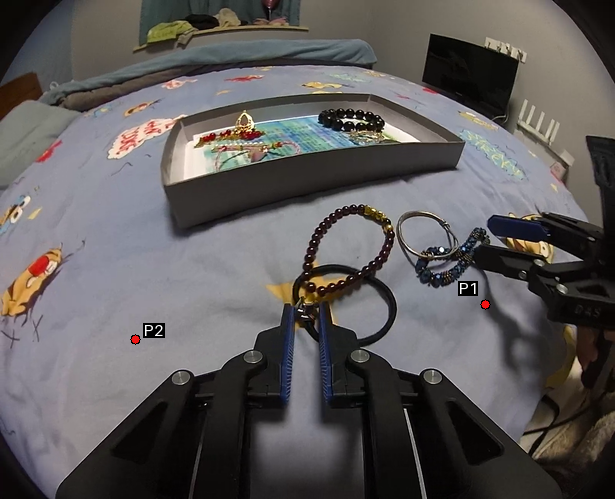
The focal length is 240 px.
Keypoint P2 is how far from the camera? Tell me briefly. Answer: Keypoint P2 lies at roughly 9.2 cm from the camera.
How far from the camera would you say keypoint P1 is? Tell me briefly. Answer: In camera coordinates, keypoint P1 has a depth of 12.1 cm.
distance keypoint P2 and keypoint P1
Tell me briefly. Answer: Measured in 3D, the distance from keypoint P2 to keypoint P1 is 20.8 cm.
